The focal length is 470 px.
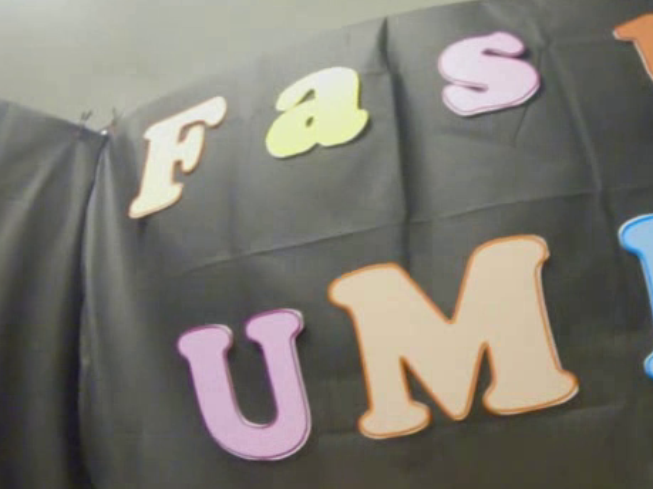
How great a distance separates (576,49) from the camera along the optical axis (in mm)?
795

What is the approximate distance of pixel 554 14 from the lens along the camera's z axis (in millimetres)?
857

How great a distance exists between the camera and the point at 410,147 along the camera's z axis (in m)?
0.844

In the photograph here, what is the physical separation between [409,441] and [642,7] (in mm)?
1190

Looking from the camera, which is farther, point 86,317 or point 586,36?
point 86,317

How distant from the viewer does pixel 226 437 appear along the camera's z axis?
32.00 inches

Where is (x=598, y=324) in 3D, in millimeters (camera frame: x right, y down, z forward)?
(403, 129, 602)

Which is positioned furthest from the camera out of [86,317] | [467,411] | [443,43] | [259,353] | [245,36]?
[245,36]

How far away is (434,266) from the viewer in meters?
0.732

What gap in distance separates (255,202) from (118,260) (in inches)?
16.31

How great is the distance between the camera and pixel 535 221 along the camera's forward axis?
69.4 cm

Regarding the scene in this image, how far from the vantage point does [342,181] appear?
872 mm

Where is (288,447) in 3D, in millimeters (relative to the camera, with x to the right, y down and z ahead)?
(-86, 398, 753)

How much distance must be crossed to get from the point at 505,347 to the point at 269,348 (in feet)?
1.348

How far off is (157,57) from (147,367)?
1.174 m

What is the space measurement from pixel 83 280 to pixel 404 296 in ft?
2.799

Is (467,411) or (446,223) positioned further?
(446,223)

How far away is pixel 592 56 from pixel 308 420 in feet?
3.194

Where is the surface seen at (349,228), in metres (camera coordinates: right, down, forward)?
(0.039, -0.033, 0.826)

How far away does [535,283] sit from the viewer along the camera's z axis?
2.157 ft

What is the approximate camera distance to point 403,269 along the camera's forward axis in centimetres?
75.1

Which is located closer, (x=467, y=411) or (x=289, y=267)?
(x=467, y=411)

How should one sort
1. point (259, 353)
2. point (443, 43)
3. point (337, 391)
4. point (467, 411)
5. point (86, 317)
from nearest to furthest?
point (467, 411) < point (337, 391) < point (259, 353) < point (443, 43) < point (86, 317)
